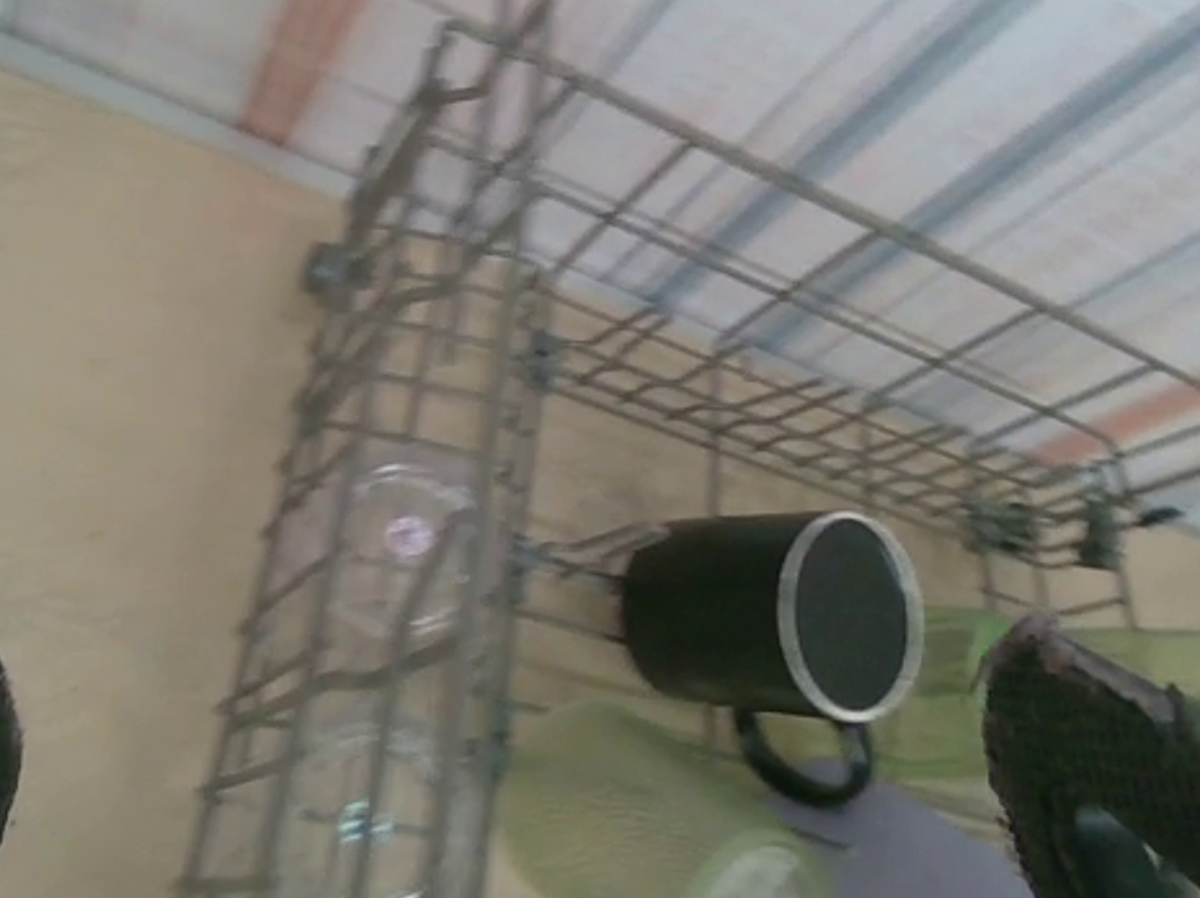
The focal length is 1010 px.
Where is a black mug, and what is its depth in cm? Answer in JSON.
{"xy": [788, 615], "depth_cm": 38.4}
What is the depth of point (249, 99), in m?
0.547
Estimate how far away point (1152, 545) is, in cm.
75.2
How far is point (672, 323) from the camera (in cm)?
62.7
